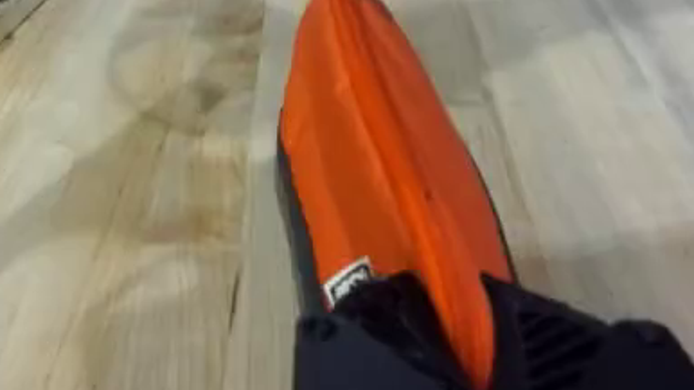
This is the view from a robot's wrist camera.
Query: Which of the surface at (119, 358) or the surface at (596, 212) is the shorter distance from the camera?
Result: the surface at (119, 358)
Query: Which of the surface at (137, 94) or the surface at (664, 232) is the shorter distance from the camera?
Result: the surface at (664, 232)
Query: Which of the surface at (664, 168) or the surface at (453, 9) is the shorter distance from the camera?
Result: the surface at (664, 168)
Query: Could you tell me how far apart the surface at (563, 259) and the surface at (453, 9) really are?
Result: 22.2 centimetres
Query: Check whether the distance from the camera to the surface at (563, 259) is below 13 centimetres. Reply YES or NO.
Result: NO
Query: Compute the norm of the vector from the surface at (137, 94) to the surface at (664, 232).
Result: 28.5 centimetres
